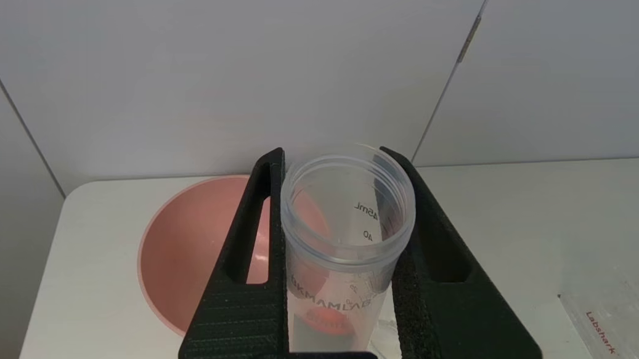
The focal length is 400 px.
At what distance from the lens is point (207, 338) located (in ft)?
0.22

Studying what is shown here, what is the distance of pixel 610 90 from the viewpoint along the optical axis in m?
0.45

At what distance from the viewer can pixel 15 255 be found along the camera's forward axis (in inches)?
19.50

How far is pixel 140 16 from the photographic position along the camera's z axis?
290mm

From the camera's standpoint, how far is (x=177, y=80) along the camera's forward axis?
1.114ft

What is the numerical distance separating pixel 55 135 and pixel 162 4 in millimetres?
174

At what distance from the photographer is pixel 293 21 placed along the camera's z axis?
0.32 meters

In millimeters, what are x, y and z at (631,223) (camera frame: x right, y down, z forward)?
(367, 51, 483)

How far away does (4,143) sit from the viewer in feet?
1.16

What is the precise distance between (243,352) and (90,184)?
1.390ft

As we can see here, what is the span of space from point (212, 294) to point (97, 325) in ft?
1.08

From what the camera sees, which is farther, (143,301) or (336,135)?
(336,135)

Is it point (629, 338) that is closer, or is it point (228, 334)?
point (228, 334)

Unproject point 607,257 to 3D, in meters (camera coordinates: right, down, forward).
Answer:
(0.314, 0.085, 0.447)

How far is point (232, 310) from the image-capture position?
0.07 metres

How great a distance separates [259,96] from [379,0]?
0.13 metres

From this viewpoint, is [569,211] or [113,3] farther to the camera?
[569,211]
